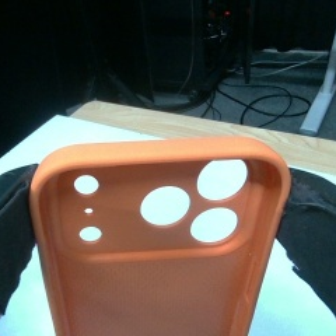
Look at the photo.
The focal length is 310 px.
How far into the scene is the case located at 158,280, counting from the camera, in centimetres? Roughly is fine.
About 11 cm.
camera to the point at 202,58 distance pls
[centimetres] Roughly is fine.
About 160 cm.
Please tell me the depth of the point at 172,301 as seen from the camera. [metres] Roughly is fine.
About 0.11 m.
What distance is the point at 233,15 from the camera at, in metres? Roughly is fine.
About 1.83 m.
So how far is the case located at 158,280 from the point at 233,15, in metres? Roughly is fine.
About 1.99 m.
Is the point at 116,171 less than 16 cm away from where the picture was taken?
Yes.
